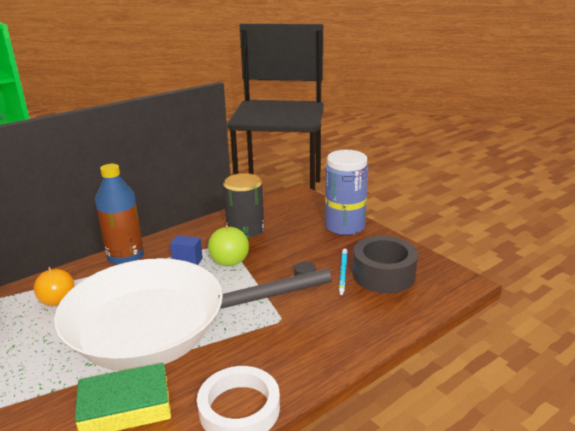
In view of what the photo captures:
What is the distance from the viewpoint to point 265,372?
73.4cm

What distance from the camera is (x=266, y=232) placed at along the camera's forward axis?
111.0 cm

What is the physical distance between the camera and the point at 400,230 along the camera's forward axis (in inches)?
104.21

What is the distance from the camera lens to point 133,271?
93.4 cm

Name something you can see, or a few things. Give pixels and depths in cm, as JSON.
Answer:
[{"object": "block", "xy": [186, 249], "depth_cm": 98.7}, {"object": "bottle", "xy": [118, 217], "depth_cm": 97.2}]

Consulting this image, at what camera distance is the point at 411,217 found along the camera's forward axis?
2758 mm

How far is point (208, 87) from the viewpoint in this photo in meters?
1.449

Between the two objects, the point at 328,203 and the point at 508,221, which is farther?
the point at 508,221

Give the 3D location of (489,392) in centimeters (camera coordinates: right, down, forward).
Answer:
(63.2, 55.4, 173.2)

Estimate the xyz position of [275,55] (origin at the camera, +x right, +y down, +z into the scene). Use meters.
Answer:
(-0.058, -0.817, 2.852)

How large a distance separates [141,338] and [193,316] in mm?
84

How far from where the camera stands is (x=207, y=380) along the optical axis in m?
0.723

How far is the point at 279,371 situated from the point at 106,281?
334 mm

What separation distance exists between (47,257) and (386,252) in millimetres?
829

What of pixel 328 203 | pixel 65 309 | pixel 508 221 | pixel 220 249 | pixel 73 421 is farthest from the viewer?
pixel 508 221

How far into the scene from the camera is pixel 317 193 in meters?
1.261

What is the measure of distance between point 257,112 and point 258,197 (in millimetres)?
1805

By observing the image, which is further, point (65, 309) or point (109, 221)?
point (109, 221)
